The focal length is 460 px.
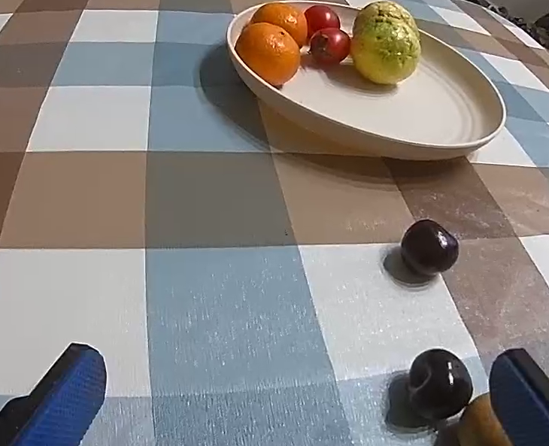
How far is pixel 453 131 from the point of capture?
0.973ft

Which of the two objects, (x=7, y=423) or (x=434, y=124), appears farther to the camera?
(x=434, y=124)

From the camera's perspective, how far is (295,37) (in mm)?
301

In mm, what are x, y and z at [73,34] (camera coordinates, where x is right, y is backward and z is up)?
(-155, -309, 142)

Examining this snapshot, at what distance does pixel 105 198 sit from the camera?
20.3 cm

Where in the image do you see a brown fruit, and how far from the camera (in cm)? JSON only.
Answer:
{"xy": [482, 429], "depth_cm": 13.4}

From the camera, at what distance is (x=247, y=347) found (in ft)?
0.545

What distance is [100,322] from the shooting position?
0.161m

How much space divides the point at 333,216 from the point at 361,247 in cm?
2.2

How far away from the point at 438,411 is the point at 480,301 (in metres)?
0.075

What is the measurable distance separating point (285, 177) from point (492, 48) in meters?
0.380

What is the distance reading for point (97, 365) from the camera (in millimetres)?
109

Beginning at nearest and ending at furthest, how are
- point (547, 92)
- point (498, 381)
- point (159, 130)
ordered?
point (498, 381) < point (159, 130) < point (547, 92)

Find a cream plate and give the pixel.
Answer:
(459, 135)

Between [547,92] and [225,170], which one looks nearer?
[225,170]

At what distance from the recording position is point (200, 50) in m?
0.318

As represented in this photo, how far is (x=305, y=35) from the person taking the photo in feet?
1.015

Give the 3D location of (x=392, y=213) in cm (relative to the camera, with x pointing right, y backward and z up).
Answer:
(6.0, -23.2, 0.5)

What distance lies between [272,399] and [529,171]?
0.810 feet
